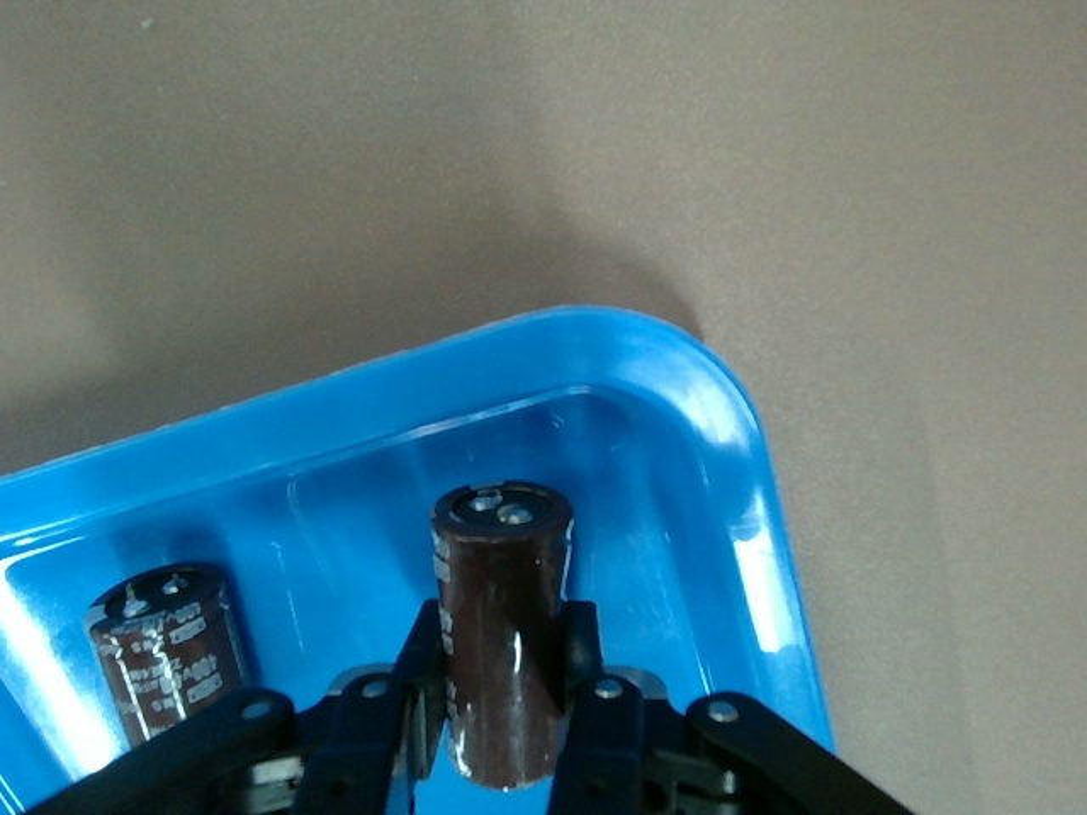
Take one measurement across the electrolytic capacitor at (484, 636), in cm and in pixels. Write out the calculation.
Physical size ≈ 2.4 cm
Edge pixels: (442, 636), (563, 636)
Apparent size = 563 - 442 = 121 px
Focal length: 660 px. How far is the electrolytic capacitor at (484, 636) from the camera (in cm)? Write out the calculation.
Depth = focal length × physical size / apparent size = 660 × 2.4 / 121 = 13.1 cm
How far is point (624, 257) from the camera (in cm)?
14.5
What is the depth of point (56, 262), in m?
0.150
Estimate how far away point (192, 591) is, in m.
0.156
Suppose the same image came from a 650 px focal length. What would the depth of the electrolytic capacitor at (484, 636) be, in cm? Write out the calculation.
Depth = focal length × physical size / apparent size = 650 × 2.4 / 121 = 12.9 cm
